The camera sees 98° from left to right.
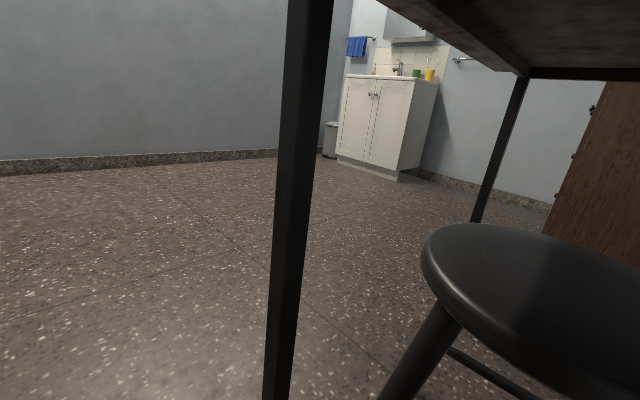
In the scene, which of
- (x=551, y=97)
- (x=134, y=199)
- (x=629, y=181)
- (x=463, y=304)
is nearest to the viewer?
(x=463, y=304)

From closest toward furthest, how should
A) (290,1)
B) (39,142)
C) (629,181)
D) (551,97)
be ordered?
(290,1)
(629,181)
(39,142)
(551,97)

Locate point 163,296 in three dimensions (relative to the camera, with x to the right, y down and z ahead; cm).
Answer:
(-46.2, 28.5, 81.9)

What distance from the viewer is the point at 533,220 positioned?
74.03 inches

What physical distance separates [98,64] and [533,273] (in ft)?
7.321

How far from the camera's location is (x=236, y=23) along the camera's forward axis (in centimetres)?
212.1

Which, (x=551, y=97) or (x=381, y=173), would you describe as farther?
(x=381, y=173)

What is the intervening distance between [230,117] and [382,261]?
1818 mm

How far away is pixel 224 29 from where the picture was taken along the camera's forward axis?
6.804 ft

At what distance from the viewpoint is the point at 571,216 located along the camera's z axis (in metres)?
1.202

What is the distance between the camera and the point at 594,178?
1133 millimetres

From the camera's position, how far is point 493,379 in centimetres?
47.5

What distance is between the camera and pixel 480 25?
15.25 inches

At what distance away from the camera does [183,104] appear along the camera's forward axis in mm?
2040

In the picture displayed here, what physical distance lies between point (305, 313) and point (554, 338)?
689 millimetres

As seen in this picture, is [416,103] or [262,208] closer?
[262,208]

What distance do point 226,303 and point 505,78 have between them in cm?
241.6

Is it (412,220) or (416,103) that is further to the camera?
(416,103)

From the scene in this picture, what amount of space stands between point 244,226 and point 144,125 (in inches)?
48.38

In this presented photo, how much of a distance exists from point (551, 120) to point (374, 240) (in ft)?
5.464

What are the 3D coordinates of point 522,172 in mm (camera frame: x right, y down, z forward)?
(1534, -208, 2100)

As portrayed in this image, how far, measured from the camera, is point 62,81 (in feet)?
5.125

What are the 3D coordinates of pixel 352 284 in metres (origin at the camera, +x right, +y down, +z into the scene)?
(0.115, 0.299, 0.981)
